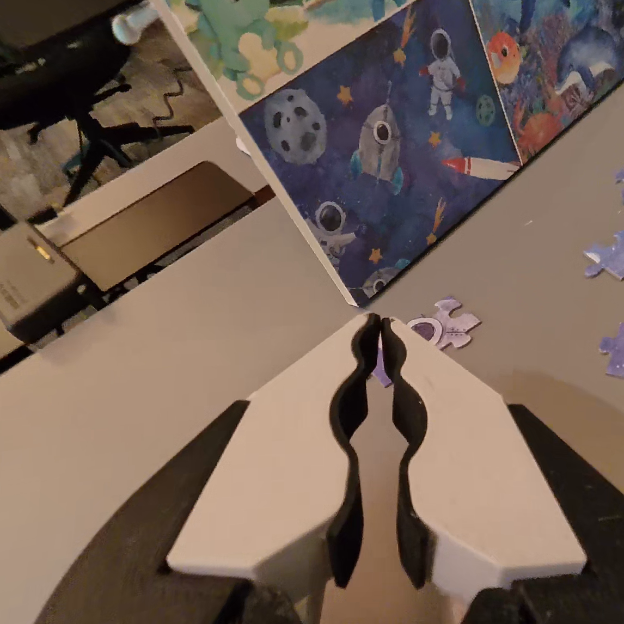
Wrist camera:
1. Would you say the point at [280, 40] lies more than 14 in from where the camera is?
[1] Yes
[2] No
2
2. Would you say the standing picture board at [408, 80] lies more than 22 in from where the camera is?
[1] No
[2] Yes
1
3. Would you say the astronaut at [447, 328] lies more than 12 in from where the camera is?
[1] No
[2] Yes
1
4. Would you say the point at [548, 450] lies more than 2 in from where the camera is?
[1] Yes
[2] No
1
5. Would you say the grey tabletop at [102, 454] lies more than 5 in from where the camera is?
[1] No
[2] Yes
2
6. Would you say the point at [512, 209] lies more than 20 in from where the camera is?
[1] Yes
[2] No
2
